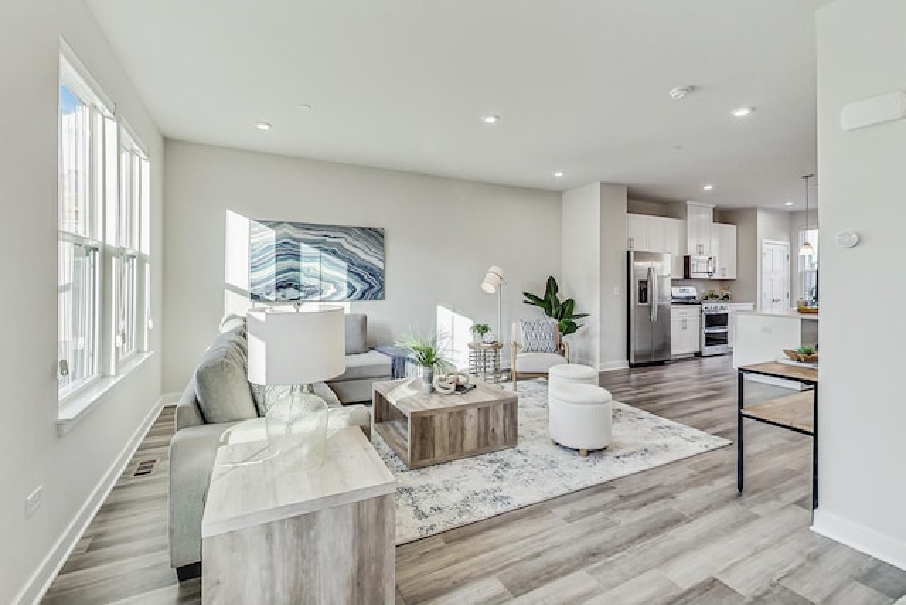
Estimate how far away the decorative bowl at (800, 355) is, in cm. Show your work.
Endpoints: (785, 355), (818, 357)
True span ≈ 23.4 cm
Span in pixels = √((818 - 785)² + (357 - 355)²) = 33 px
Focal length ≈ 410 px
Distance = focal length × true span / span in pixels = 410 × 23.4 / 33 = 290.7 cm
